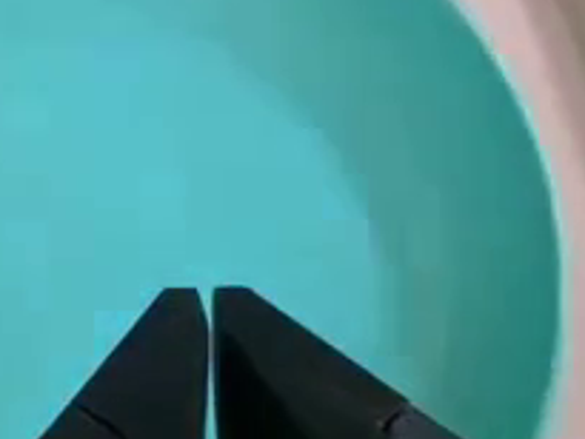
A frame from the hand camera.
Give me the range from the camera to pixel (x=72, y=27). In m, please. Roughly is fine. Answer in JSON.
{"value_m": 0.26}
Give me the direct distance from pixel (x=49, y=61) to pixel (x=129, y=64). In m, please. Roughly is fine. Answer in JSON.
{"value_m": 0.02}
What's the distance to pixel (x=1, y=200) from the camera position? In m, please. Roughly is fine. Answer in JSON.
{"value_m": 0.25}
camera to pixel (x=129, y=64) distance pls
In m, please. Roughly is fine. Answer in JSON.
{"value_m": 0.26}
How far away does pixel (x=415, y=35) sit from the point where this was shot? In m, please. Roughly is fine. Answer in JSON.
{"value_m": 0.25}
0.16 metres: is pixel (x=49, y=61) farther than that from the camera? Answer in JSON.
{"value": true}
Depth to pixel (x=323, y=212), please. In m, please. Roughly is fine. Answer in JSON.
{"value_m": 0.25}
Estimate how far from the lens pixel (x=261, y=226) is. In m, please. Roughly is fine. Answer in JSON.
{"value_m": 0.25}
